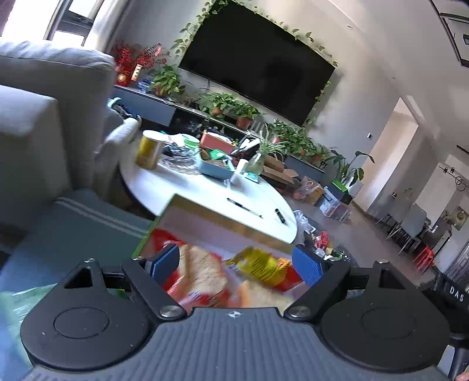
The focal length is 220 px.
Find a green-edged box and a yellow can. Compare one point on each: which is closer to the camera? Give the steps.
Green-edged box: pixel (223, 218), depth: about 33.5 cm
Yellow can: pixel (149, 150), depth: about 62.0 cm
Compare the depths: 33.5 < 62.0
Closer to the camera: green-edged box
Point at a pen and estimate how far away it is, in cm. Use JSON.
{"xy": [239, 205], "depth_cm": 73.9}
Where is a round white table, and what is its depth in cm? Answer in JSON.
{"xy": [205, 193], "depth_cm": 69.8}
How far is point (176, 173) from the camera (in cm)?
72.1
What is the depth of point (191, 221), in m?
0.336
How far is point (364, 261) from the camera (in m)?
1.938
